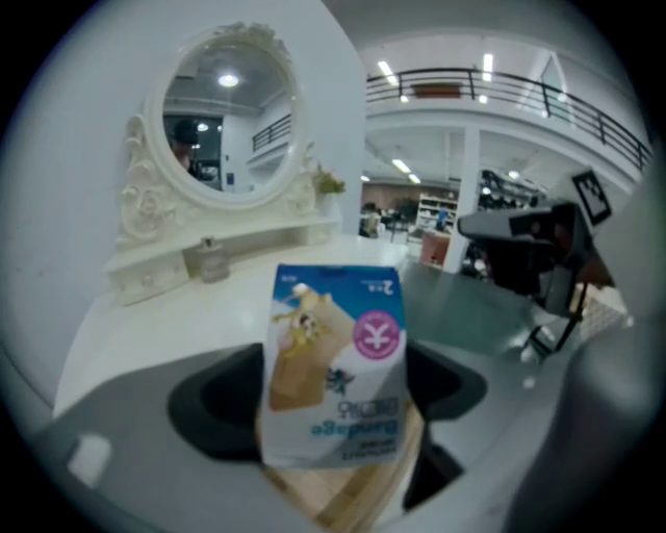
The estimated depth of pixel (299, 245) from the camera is 55 cm.
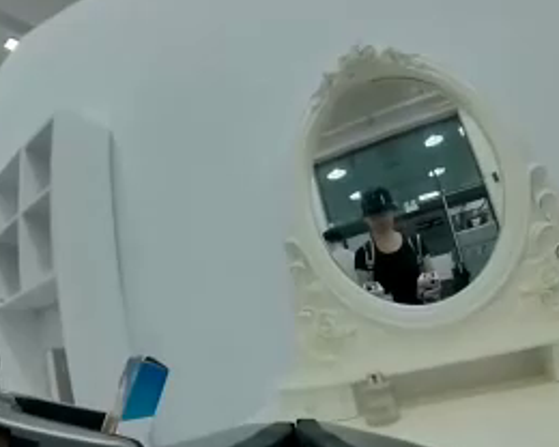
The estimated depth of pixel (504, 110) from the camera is 62 cm.
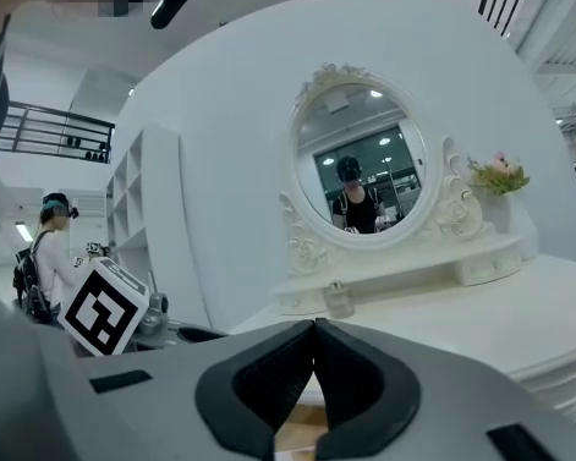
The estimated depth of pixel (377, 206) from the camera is 54 cm.
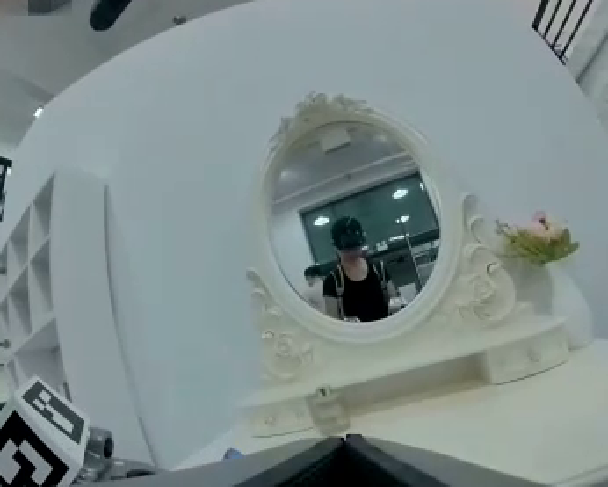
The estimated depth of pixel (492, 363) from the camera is 37 cm.
